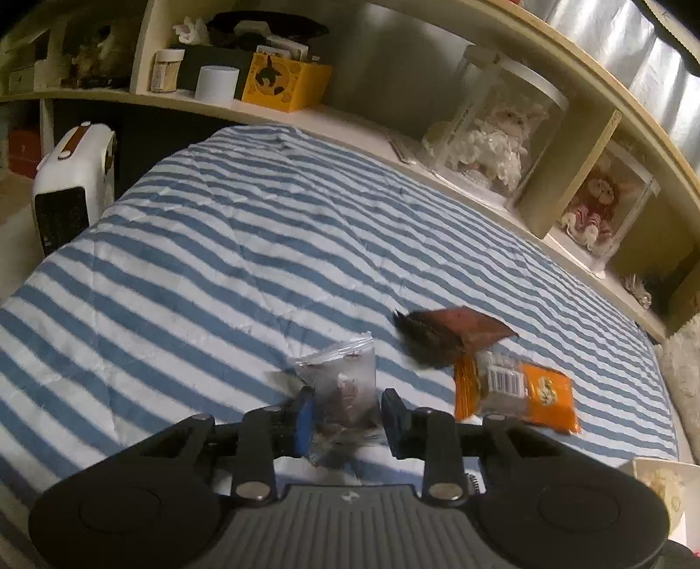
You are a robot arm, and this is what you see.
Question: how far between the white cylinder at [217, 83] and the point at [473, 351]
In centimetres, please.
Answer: 50.0 centimetres

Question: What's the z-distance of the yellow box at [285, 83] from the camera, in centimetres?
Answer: 39.6 centimetres

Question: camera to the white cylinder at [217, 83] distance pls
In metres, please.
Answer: 0.370 metres

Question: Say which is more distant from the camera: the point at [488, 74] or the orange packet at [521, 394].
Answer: the point at [488, 74]

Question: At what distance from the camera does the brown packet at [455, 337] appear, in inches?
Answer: 7.9 inches

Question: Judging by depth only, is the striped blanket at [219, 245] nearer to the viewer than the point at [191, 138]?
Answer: yes

